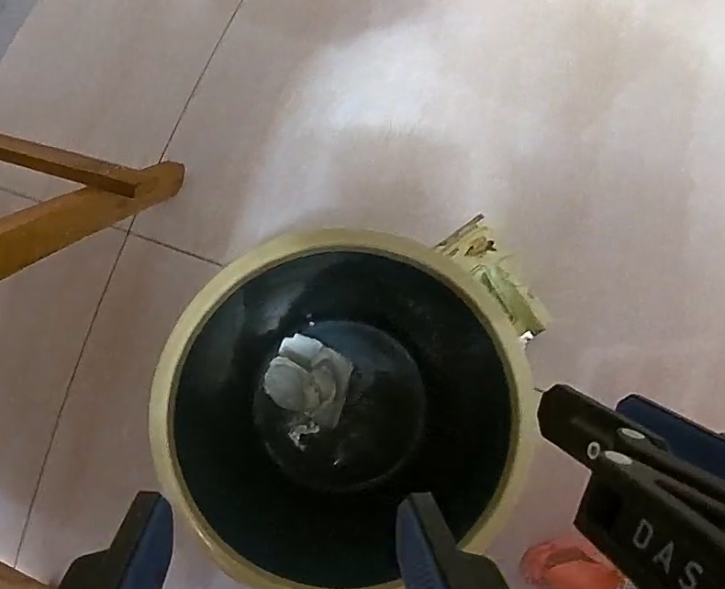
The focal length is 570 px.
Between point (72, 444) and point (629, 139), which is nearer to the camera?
point (72, 444)

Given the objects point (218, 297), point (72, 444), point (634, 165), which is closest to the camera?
point (218, 297)

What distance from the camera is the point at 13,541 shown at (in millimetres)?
528

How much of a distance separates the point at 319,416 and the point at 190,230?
0.797 ft

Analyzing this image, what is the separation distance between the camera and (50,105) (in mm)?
597

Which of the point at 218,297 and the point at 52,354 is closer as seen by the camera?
the point at 218,297

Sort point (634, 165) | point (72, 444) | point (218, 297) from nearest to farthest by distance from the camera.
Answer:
point (218, 297) < point (72, 444) < point (634, 165)

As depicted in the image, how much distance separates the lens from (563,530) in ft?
1.894

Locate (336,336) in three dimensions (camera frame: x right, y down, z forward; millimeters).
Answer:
(-26, 41, 553)

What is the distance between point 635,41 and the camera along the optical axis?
2.190ft

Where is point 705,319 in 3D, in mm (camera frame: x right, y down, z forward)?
(436, 19, 620)

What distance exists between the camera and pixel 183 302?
580mm

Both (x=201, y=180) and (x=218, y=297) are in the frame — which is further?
(x=201, y=180)

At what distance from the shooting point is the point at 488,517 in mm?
352

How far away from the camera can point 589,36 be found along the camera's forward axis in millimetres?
661

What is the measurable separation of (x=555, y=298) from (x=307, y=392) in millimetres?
292

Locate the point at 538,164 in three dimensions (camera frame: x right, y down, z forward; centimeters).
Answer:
(20.6, -15.3, 62.5)

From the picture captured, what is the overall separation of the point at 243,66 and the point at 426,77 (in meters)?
0.212

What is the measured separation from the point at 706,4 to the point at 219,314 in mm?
887

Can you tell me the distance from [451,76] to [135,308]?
1.474 feet

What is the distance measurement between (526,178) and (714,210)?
28.2 centimetres

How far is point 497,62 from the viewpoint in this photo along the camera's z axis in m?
0.641

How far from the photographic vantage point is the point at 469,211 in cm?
61.1
